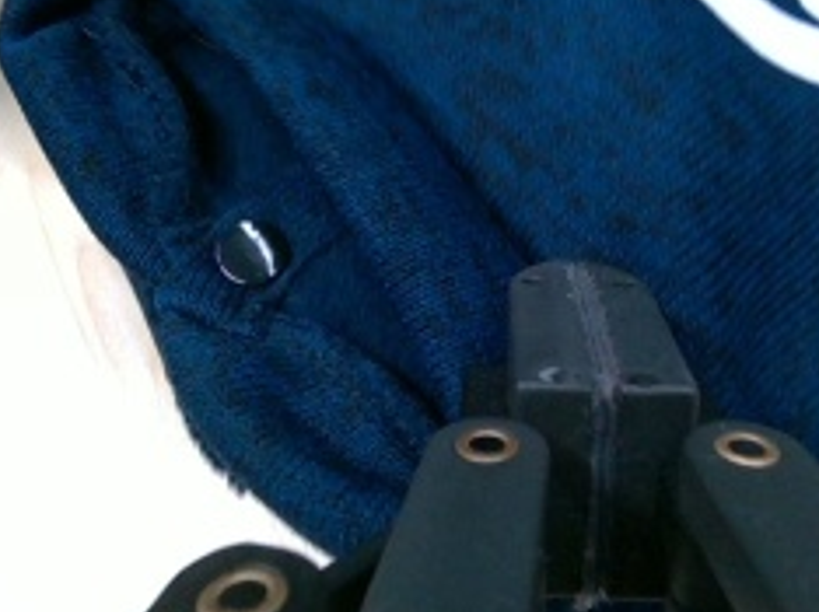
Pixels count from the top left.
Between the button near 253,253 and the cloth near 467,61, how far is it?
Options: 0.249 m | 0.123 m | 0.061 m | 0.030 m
0.061 m

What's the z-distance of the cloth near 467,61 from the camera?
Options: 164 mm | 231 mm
164 mm

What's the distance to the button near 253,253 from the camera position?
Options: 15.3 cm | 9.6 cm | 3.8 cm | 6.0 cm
15.3 cm

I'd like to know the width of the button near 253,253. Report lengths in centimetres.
1.3 cm.

